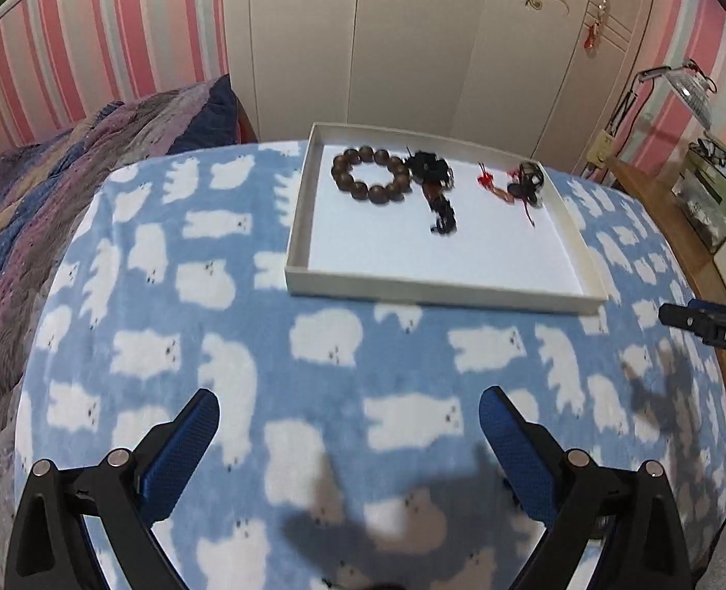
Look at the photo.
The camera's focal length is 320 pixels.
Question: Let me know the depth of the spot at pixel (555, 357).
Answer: approx. 10.5 inches

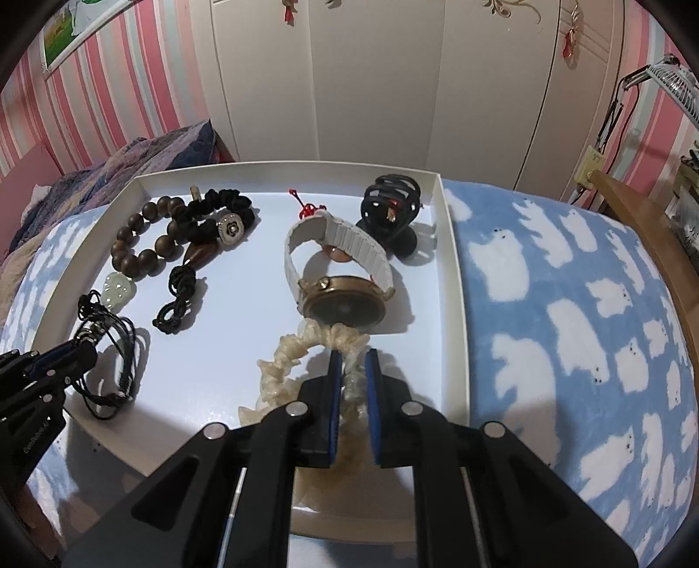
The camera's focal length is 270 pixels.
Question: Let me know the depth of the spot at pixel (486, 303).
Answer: approx. 6.7 inches

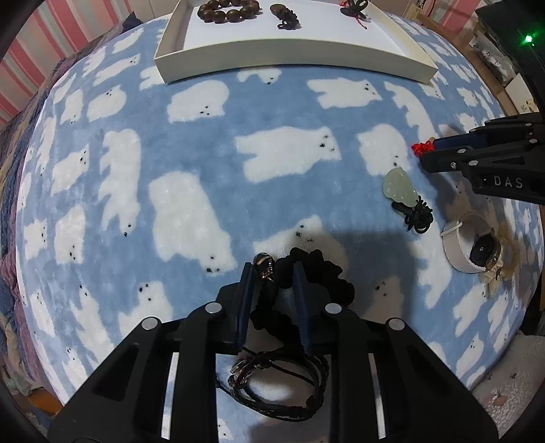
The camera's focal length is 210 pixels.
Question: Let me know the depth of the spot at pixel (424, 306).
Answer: approx. 5.2 inches

